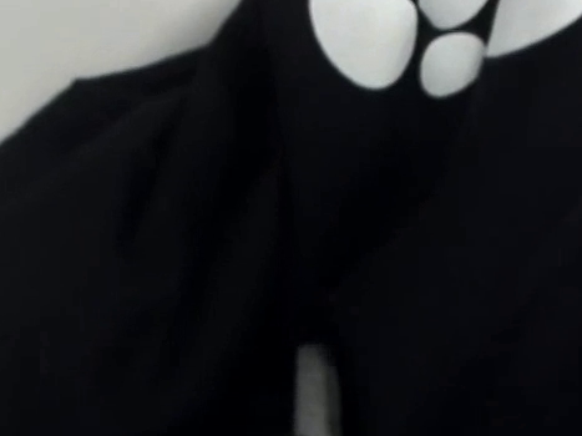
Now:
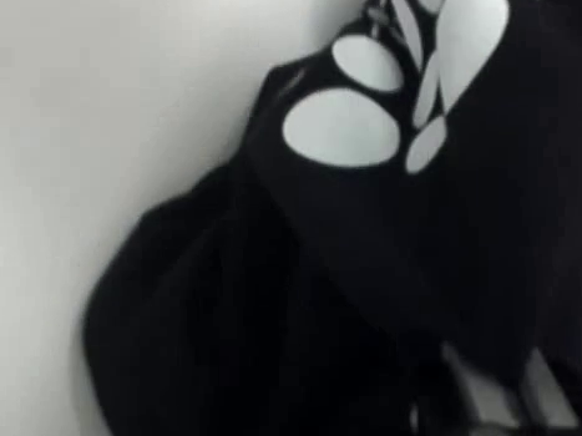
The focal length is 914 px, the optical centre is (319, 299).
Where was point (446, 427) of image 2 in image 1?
on the gripper
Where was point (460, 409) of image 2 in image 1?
on the gripper
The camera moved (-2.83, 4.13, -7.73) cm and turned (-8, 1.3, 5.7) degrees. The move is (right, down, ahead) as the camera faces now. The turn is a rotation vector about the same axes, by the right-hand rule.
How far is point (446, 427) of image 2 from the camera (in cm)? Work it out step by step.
Same point in image 1: it moves with the camera, so can't triangulate
Depth ≈ 15.3 cm
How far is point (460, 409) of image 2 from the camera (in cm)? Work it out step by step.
Same point in image 1: it moves with the camera, so can't triangulate
Depth ≈ 14.7 cm
